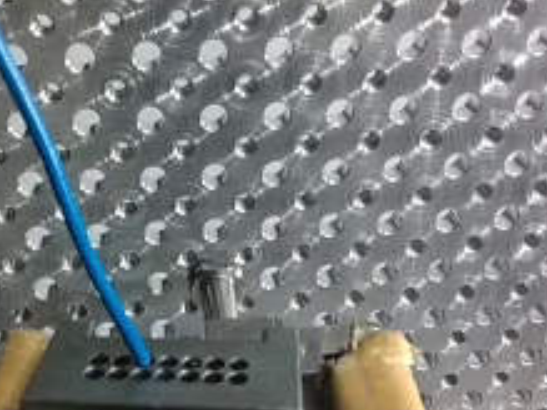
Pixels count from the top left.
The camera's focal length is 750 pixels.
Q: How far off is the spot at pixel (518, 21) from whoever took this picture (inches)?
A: 9.4
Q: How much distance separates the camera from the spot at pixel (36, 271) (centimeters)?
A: 25.1
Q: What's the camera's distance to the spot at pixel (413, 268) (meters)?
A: 0.271
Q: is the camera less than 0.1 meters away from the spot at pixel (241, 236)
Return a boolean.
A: false
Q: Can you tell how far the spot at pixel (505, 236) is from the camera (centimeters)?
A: 27.1
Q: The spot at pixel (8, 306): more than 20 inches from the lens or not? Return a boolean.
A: false
